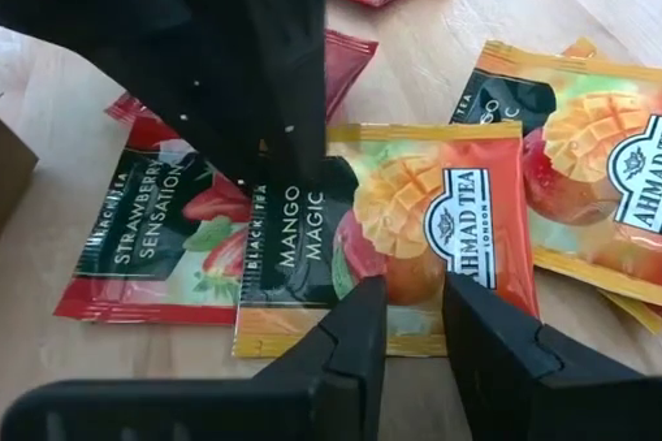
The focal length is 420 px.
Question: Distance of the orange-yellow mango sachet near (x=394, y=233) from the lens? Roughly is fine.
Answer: The orange-yellow mango sachet near (x=394, y=233) is at a depth of 10 centimeters.

